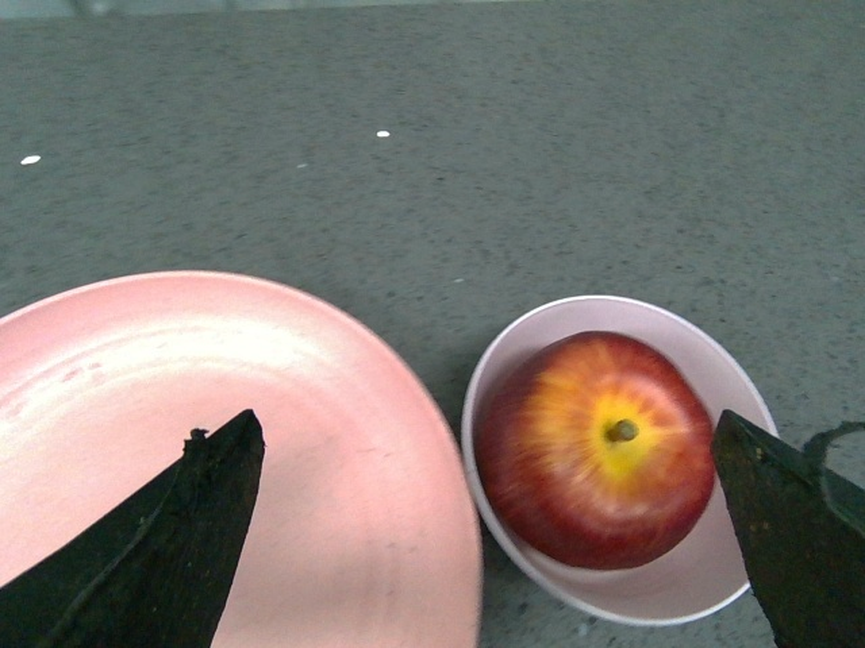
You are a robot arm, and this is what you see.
- Which word, left or right, makes 'the apple near [595, 447] is not to the ___ of the gripper' true from the camera's view?
= left
- Should a planner that only sees the right half of the picture be able to grasp the plate near [272, 392]?
= no
